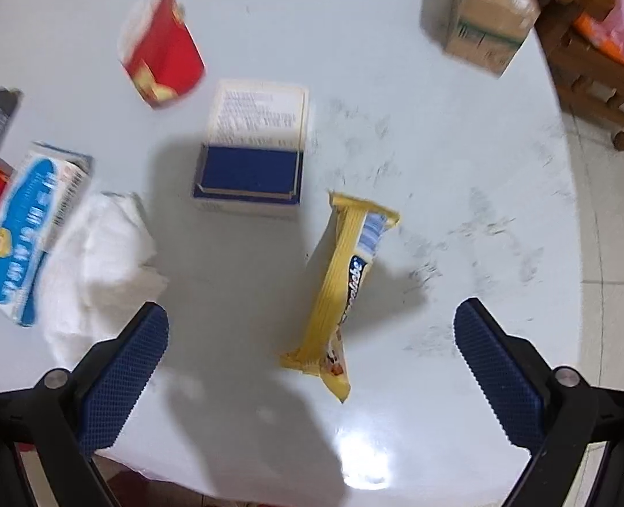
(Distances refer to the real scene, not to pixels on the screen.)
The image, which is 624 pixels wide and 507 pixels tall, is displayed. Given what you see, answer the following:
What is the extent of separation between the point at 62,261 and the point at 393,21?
0.307m

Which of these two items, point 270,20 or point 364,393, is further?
point 270,20

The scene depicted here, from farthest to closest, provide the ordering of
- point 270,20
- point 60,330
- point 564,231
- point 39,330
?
point 270,20, point 564,231, point 39,330, point 60,330

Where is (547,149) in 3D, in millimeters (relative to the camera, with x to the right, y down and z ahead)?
(188, -77, 229)

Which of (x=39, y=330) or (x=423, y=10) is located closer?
(x=39, y=330)

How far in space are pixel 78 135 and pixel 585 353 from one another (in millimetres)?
1093

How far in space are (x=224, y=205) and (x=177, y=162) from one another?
0.172ft

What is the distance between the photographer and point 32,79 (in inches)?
8.78

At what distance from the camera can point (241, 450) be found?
0.174 metres

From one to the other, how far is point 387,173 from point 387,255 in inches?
2.08

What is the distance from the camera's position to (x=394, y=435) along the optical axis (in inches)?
7.07

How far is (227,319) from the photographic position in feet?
0.626

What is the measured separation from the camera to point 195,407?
0.178 meters

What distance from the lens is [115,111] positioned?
0.219 m

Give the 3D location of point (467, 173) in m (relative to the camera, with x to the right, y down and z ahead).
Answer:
(0.105, -0.051, 0.219)

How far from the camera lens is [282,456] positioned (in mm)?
175

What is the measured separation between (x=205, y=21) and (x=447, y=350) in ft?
1.010

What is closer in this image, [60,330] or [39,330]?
[60,330]

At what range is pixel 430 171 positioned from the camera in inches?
8.58

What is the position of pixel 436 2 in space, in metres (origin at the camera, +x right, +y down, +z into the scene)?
(0.123, -0.239, 0.265)

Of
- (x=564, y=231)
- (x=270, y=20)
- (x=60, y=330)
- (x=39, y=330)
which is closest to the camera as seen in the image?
(x=60, y=330)

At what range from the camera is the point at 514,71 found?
24.7 cm

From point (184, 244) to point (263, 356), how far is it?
0.256 ft
